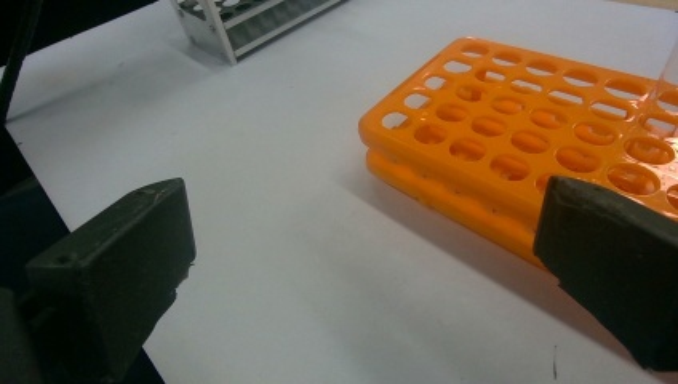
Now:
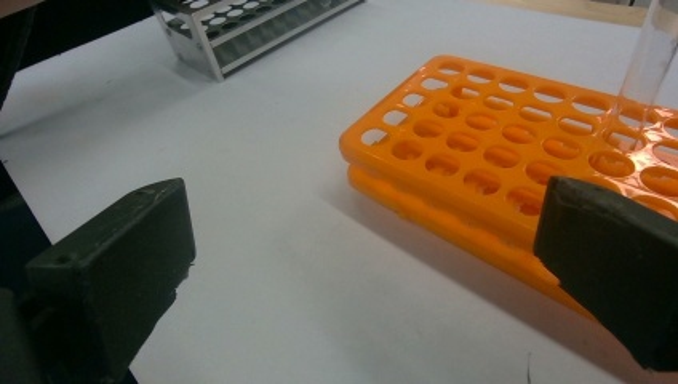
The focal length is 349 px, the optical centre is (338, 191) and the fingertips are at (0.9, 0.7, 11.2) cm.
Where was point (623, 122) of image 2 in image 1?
[662, 107]
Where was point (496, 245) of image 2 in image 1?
[522, 233]
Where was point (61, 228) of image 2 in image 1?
[77, 216]
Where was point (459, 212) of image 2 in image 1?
[485, 198]
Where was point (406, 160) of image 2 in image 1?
[429, 145]
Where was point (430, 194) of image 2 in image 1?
[454, 180]
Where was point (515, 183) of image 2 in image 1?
[545, 169]
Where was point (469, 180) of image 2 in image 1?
[496, 165]
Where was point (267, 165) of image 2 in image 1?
[282, 150]
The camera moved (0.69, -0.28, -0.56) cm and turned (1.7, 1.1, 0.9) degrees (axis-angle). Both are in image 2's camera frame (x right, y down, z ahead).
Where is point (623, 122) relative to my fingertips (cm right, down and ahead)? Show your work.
In image 1: (662, 107)
Lens distortion: small
Corrected for the turn = (662, 107) rotated by (-1.7, -1.1, -0.9) degrees = (646, 114)
Parallax in x = 646 − 623 = 23 px
Pixels from centre = 646 − 338 = 308 px
Depth = (focal length × move right − pixels from centre × move ahead) ÷ parallax = (349 × 0.69 − 308 × (-0.56)) ÷ 23 = (240.81 − (-172.48)) ÷ 23 = 413.29 ÷ 23 = 18.0 cm
Right of the camera ≈ 14.9 cm
Down from the camera ≈ -3.6 cm
From the fingertips = (right, down, depth) − fingertips = (14.9, -3.6, 18.0) − (0.9, 0.7, 11.2) = (14.0, -4.3, 6.8) cm
If I closed now, would that point be between the fingertips? no
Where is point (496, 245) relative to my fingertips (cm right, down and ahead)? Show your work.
In image 1: (522, 233)
Lens distortion: small
Corrected for the turn = (522, 233) rotated by (-1.7, -1.1, -0.9) degrees = (515, 240)
Parallax in x = 515 − 496 = 19 px
Pixels from centre = 515 − 338 = 177 px
Depth = (focal length × move right − pixels from centre × move ahead) ÷ parallax = (349 × 0.69 − 177 × (-0.56)) ÷ 19 = (240.81 − (-99.12)) ÷ 19 = 339.93 ÷ 19 = 17.9 cm
Right of the camera = (x − centre x) × depth ÷ focal length = (496 − 338) × 17.9 ÷ 349 = 8.1 cm
Down from the camera = (y − centre y) × depth ÷ focal length = (245 − 191) × 17.9 ÷ 349 = 2.8 cm
From the fingertips = (right, down, depth) − fingertips = (8.1, 2.8, 17.9) − (0.9, 0.7, 11.2) = (7.2, 2.1, 6.7) cm
If I closed now, would that point be between the fingertips? no
